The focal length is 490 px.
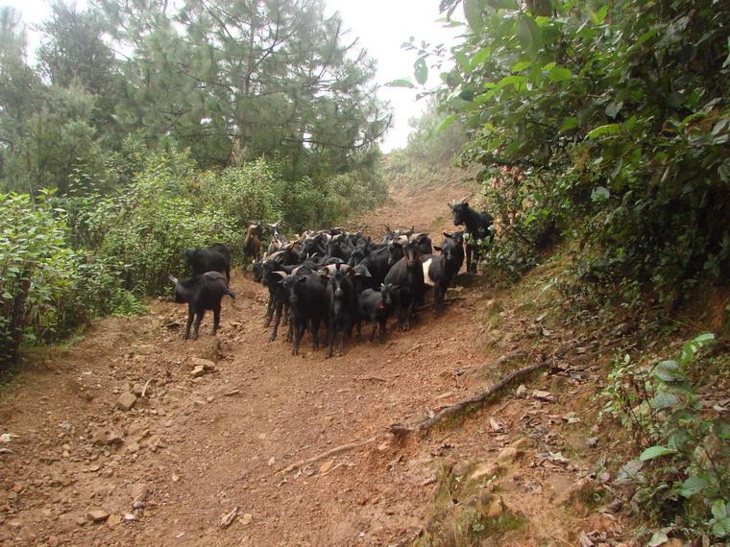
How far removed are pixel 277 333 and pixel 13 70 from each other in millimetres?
14412

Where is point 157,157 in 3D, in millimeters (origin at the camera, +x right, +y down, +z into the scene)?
(-5108, -2843, 12102)

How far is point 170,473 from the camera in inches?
194

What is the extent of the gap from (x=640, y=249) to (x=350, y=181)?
46.6 feet

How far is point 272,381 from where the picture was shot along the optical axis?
22.5 ft

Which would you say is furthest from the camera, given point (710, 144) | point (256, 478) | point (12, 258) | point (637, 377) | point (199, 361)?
point (199, 361)

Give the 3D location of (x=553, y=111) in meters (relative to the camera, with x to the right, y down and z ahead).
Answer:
(1.30, -1.12, 3.40)

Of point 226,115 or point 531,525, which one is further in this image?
point 226,115

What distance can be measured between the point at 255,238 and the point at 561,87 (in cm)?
1093

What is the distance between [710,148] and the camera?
2254 millimetres

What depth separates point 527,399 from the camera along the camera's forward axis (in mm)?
4066

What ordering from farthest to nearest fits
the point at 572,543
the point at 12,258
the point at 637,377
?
the point at 12,258 → the point at 637,377 → the point at 572,543

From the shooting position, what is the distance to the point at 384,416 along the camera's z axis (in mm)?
4969

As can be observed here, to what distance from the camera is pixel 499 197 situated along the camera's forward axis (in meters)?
7.82

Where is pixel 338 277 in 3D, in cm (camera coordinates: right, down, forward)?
(-42, 7, 791)

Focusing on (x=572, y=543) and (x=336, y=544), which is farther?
(x=336, y=544)

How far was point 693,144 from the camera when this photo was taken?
2084 mm

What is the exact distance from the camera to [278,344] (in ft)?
27.6

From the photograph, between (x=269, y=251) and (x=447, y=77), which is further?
(x=269, y=251)

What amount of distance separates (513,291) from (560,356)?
9.74 ft

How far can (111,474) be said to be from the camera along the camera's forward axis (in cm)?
495

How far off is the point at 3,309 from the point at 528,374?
625cm

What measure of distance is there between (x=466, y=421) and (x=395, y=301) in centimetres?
395
